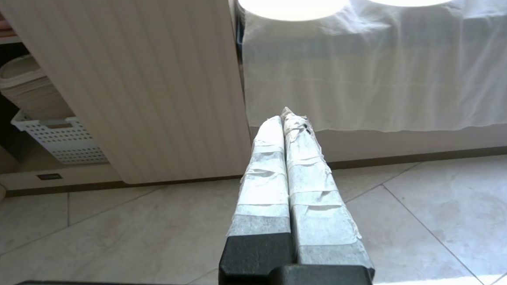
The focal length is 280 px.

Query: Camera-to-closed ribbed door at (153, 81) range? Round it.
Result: 62 centimetres
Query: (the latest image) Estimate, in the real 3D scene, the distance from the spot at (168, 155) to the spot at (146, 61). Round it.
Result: 29 centimetres
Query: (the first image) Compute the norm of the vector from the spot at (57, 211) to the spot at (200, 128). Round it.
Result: 58 centimetres
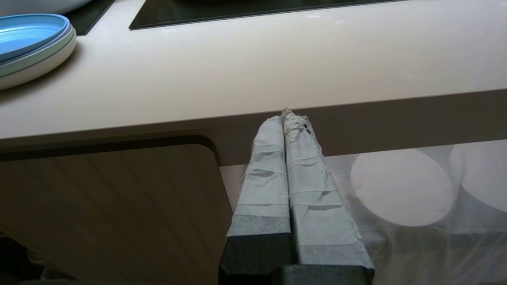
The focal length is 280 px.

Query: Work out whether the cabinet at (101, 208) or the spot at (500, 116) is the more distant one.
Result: the cabinet at (101, 208)
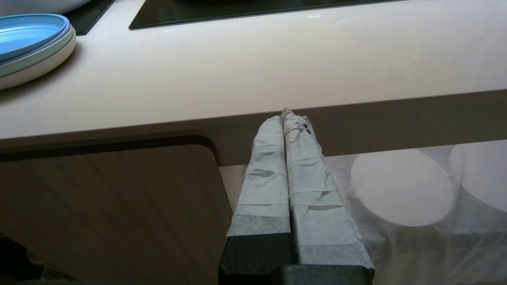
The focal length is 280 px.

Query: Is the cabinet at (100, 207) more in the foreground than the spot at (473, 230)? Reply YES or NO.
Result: YES
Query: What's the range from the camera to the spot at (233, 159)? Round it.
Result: 38 centimetres
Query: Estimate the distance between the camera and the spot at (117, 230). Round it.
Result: 49 centimetres
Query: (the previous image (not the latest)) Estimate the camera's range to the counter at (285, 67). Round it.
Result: 36 centimetres
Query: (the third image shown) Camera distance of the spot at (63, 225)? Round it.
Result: 47 centimetres
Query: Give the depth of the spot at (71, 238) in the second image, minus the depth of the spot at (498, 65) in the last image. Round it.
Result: 18 centimetres
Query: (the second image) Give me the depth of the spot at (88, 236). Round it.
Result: 51 centimetres
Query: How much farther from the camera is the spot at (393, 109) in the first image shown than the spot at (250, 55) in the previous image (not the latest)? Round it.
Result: 30 centimetres
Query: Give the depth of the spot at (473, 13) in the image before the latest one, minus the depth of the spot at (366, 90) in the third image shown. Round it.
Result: 11 centimetres
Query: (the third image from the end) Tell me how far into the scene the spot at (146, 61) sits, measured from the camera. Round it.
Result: 59 centimetres
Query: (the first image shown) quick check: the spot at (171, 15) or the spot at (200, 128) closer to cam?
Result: the spot at (171, 15)
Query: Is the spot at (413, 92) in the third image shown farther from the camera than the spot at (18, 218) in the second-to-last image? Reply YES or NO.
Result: NO
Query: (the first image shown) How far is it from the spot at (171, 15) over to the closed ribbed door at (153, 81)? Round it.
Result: 16 centimetres
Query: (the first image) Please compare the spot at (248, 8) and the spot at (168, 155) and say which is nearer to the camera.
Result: the spot at (248, 8)
